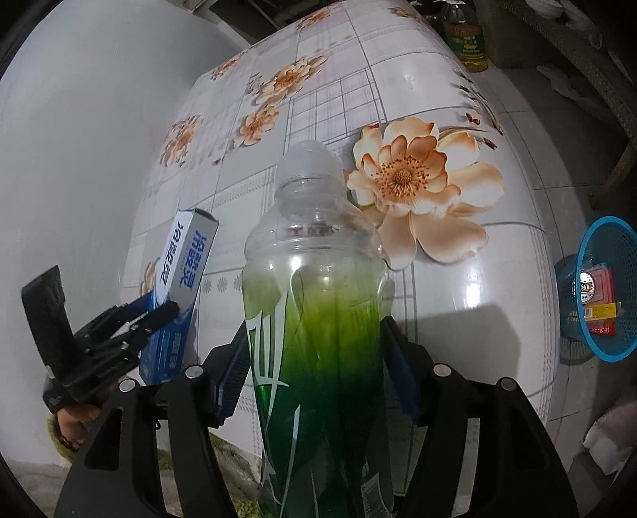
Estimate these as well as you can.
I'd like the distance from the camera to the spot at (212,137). ~32.1 cm.
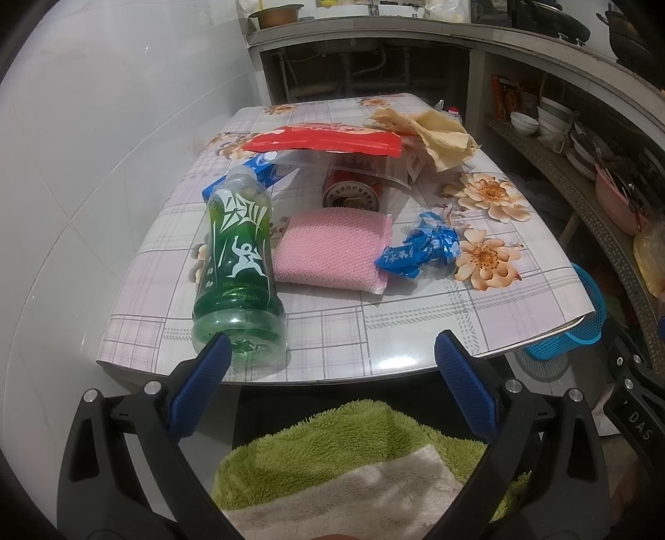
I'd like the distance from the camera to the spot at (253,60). ~86.0 cm.
